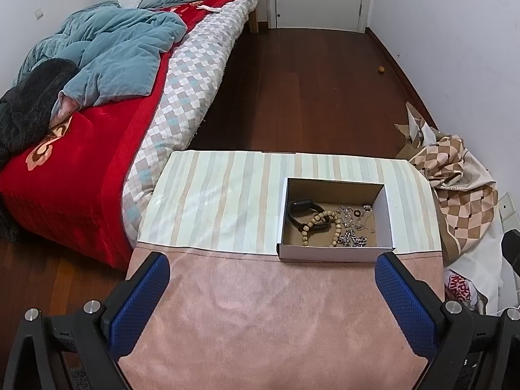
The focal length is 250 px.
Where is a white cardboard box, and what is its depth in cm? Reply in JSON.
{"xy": [326, 193], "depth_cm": 43.9}
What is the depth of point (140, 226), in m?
0.449
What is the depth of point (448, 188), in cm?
71.8
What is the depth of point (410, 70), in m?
1.342
